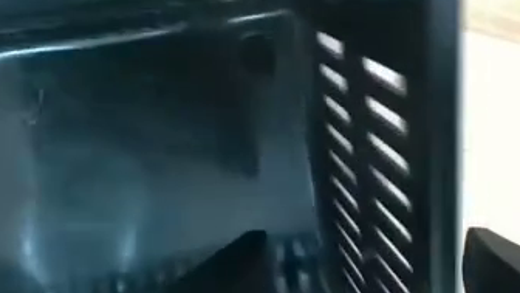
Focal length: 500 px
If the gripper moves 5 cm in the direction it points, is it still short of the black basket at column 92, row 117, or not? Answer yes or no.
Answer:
no
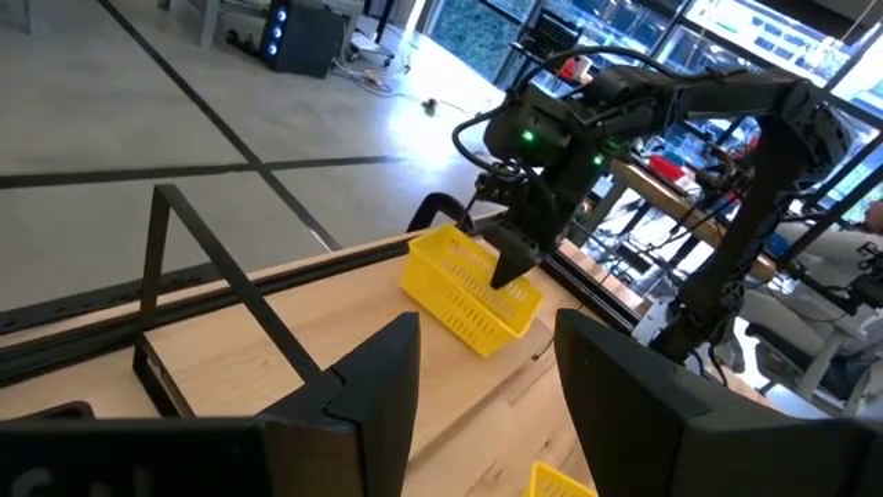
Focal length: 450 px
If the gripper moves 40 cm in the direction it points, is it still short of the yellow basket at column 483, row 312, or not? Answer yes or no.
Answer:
no
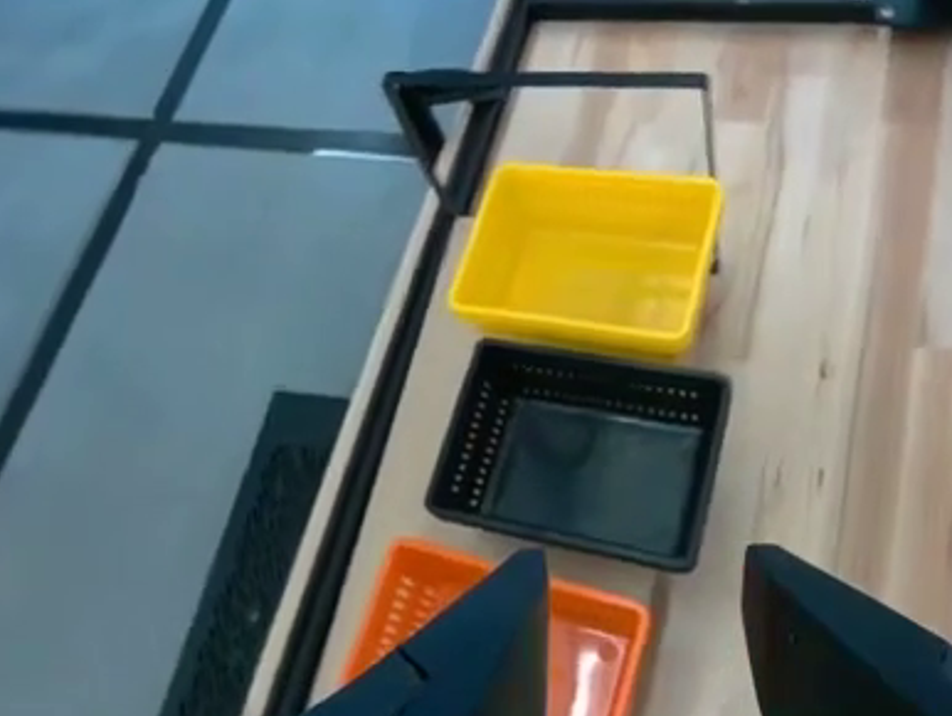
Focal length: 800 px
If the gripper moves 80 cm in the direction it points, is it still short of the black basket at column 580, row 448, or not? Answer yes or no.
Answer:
no
